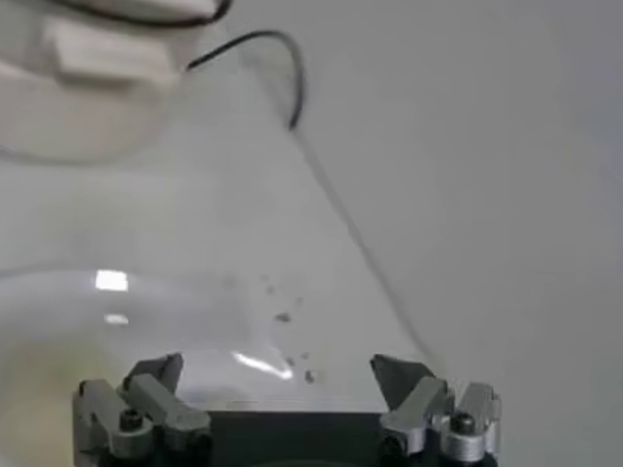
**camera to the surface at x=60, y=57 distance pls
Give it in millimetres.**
approx. 293 mm

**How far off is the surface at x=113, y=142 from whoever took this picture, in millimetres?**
approx. 417 mm

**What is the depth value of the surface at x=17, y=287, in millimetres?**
approx. 301 mm

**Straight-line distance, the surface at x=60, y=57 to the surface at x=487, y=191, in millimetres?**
approx. 361 mm

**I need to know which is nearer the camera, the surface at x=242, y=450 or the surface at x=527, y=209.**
the surface at x=242, y=450

